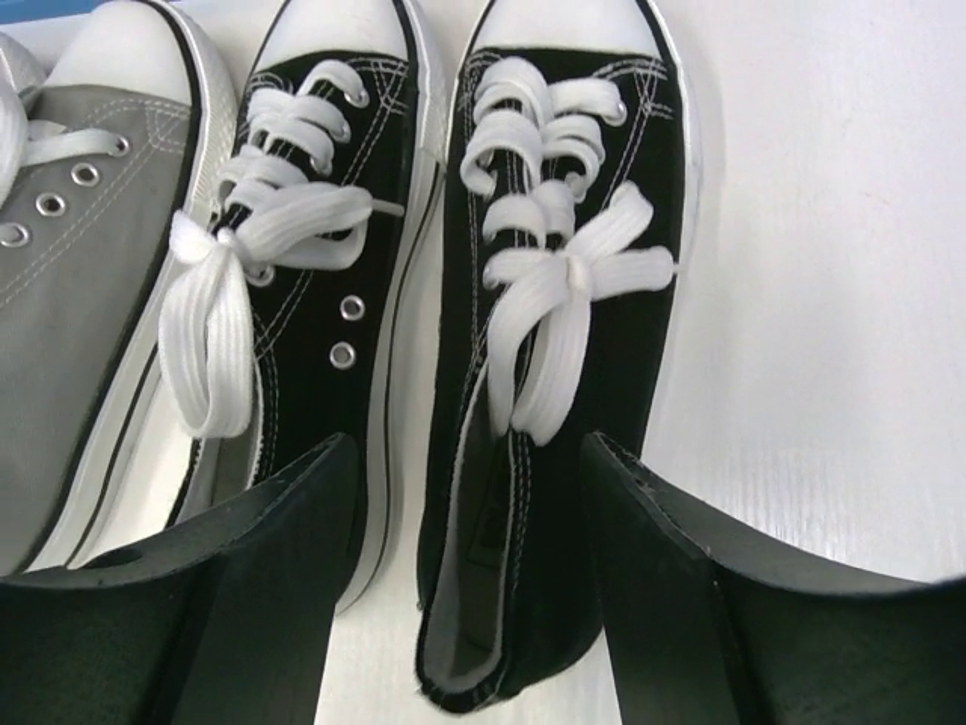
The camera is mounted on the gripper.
the grey shoe @ (76, 228) forward separation from the gripper tips along the gripper's axis = 0.096 m
lateral correction for the grey shoe @ (76, 228) = left
